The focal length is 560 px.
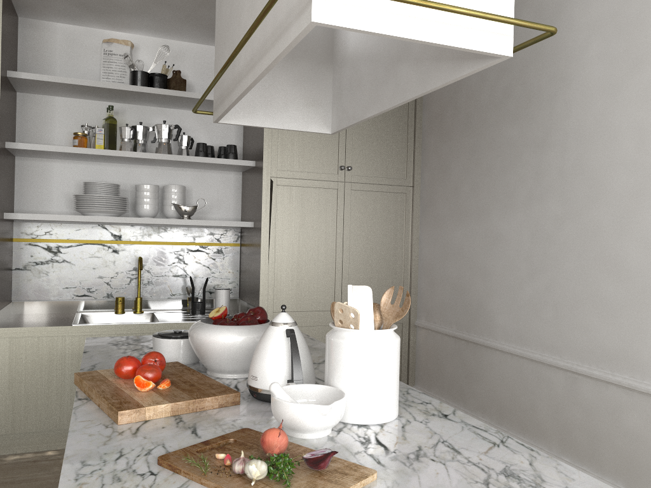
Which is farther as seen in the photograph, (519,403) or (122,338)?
(519,403)

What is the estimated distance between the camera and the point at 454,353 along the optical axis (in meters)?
3.25

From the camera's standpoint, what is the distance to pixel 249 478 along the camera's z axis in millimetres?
922

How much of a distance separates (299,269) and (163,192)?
3.16ft

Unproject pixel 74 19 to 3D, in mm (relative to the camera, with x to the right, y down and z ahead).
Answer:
(-1461, -1309, 3285)

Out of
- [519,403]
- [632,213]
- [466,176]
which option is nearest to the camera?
[632,213]

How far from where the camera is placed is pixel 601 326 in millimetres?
2299

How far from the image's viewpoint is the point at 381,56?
1.55 meters

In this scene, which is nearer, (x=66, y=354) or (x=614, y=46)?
(x=614, y=46)

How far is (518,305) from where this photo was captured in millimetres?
2763

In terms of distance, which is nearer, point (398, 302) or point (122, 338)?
point (398, 302)

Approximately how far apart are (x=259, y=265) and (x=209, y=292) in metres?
0.57

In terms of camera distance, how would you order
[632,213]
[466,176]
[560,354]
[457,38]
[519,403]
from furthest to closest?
[466,176] → [519,403] → [560,354] → [632,213] → [457,38]

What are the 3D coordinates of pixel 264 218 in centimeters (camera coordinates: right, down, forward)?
(-36, -15, 327)

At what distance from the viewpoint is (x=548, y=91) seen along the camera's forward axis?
2603mm

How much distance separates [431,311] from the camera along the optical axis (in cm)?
349

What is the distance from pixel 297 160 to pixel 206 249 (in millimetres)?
863

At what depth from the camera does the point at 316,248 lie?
135 inches

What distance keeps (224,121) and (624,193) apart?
61.6 inches

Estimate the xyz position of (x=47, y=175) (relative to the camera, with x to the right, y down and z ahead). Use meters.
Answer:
(-1.65, -0.40, 3.34)

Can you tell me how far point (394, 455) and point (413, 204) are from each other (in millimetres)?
2687

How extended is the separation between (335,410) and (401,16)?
2.48 feet

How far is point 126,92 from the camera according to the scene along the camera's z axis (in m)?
3.21
